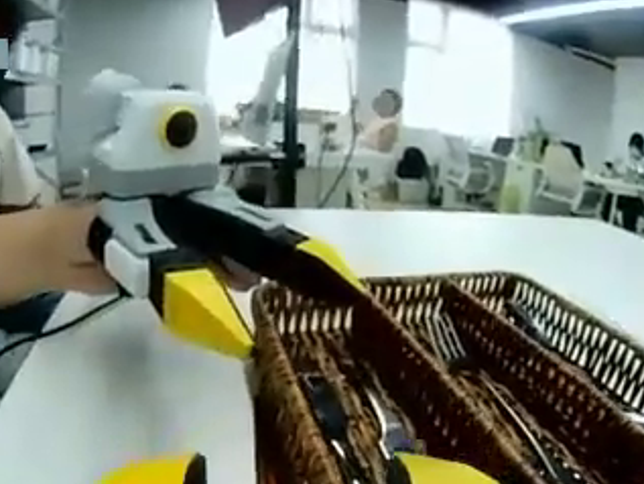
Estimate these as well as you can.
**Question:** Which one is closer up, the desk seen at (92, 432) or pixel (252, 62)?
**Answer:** The desk seen at (92, 432)

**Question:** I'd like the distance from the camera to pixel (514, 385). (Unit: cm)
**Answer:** 26.5 centimetres

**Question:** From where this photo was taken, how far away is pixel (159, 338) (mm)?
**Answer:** 327 millimetres

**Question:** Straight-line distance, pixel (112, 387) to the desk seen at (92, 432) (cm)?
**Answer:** 4.7 centimetres

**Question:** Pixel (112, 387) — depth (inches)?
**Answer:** 10.0 inches

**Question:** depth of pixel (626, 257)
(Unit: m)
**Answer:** 0.700 metres

